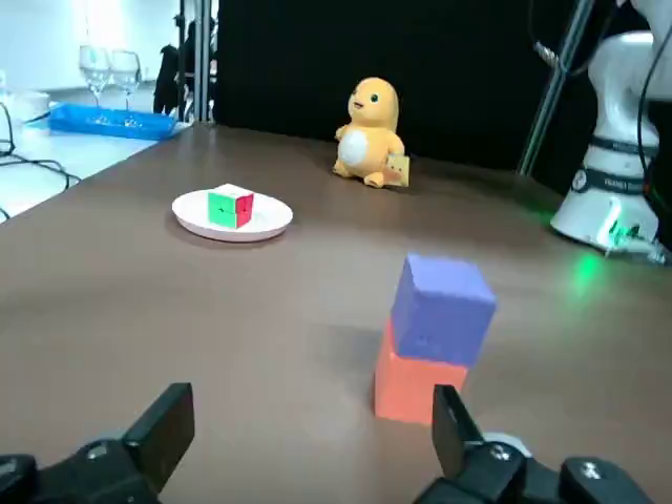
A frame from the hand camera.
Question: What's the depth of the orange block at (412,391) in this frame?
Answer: 32.0 centimeters

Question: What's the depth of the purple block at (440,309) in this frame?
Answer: 28.6 centimeters

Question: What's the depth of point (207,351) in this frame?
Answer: 37.2 centimeters

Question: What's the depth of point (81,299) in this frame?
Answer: 41.0 centimeters

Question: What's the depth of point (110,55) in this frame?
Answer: 113.0 centimeters

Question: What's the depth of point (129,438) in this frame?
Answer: 10.8 centimeters

